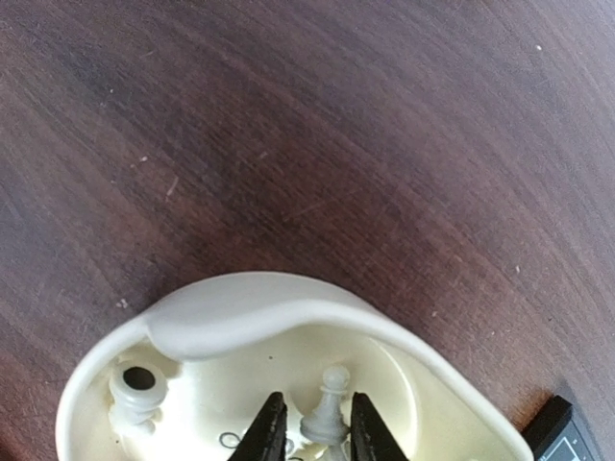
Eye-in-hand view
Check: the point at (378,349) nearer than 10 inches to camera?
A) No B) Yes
B
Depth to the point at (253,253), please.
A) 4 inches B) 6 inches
A
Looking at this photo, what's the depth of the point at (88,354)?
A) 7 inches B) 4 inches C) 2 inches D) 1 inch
B
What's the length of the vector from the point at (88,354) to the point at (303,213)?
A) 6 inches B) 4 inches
B
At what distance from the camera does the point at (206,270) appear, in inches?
4 inches
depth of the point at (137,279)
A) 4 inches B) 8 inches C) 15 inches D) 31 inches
A
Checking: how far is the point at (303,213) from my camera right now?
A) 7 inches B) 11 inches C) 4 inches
C
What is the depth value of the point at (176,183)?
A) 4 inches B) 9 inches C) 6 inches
A
